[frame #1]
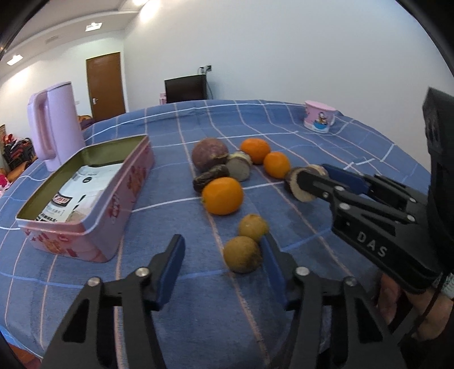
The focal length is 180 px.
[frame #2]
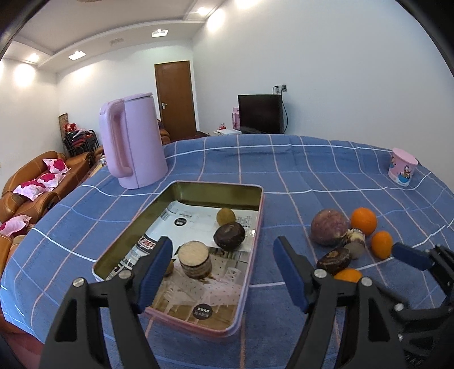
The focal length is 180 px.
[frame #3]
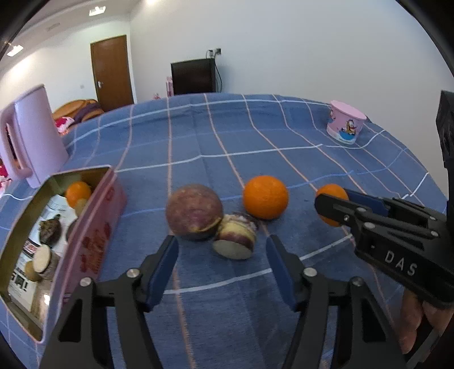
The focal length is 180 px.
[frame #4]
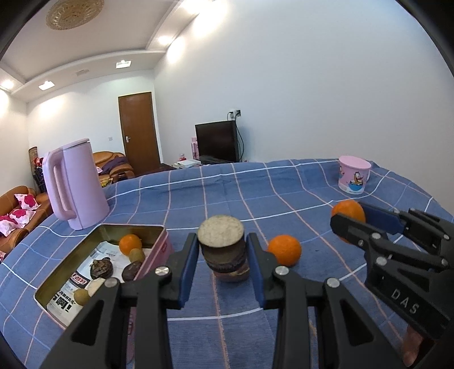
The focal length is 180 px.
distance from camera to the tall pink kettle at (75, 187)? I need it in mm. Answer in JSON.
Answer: {"value_mm": 302}
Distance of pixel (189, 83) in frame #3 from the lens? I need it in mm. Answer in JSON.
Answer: {"value_mm": 1559}
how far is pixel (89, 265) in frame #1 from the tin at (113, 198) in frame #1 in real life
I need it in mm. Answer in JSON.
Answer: {"value_mm": 68}
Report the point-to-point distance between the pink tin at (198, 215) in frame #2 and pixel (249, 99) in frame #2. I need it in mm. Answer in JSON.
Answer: {"value_mm": 1919}
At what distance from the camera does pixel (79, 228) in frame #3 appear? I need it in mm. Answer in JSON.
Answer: {"value_mm": 105}
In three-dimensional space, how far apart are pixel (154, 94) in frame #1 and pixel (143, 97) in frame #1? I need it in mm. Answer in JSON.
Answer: {"value_mm": 508}
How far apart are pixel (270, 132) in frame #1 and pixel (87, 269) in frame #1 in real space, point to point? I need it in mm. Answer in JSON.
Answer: {"value_mm": 425}
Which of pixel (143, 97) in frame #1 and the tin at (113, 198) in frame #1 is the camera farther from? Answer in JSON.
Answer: {"value": "pixel (143, 97) in frame #1"}
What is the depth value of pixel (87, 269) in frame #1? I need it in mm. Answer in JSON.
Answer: {"value_mm": 109}
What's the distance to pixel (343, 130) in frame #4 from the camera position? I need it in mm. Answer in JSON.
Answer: {"value_mm": 876}
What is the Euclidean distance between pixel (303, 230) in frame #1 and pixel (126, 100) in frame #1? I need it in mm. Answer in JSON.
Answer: {"value_mm": 4640}
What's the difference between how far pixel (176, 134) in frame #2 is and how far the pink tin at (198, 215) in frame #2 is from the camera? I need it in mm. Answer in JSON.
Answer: {"value_mm": 3823}
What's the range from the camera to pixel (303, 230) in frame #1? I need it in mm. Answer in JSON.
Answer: {"value_mm": 149}
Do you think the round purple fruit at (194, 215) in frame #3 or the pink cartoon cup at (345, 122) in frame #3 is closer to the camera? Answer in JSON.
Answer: {"value": "round purple fruit"}
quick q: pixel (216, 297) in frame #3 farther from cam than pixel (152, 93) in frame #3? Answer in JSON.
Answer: {"value": false}
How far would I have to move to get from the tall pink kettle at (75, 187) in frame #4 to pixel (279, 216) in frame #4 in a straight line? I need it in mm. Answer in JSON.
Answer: {"value_mm": 463}
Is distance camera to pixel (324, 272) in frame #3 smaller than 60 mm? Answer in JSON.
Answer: {"value": false}
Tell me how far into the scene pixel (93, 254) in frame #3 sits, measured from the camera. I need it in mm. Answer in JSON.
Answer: {"value_mm": 117}
